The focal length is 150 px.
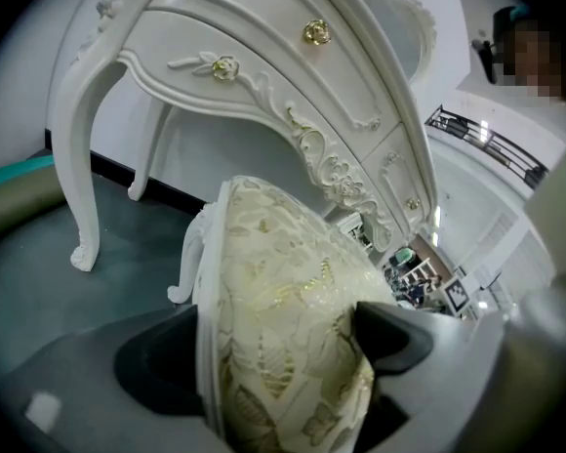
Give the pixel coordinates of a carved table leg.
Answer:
(81, 178)

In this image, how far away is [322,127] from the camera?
0.592 feet

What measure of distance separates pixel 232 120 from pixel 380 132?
1.586 feet

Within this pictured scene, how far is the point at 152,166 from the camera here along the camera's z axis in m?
0.477

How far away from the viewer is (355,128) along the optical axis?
191 mm

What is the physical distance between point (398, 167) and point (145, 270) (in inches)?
29.72

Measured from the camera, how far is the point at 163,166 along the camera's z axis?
1.620ft

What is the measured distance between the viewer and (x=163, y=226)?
518 mm

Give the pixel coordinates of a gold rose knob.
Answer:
(317,29)

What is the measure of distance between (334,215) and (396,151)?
56.6cm

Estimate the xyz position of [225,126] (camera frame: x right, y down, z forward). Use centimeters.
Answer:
(-20.8, -37.0, 46.3)

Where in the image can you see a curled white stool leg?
(187, 267)

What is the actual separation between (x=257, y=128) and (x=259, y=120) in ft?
1.363

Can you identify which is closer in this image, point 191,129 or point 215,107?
point 215,107

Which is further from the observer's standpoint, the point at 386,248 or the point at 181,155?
the point at 181,155

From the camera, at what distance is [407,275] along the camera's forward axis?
4.489 meters

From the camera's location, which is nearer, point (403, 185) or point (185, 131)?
point (403, 185)

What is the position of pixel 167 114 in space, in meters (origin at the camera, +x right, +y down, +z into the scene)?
(-0.375, -0.370, 0.337)

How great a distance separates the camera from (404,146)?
0.223 metres

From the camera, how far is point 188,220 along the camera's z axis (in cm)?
63.4
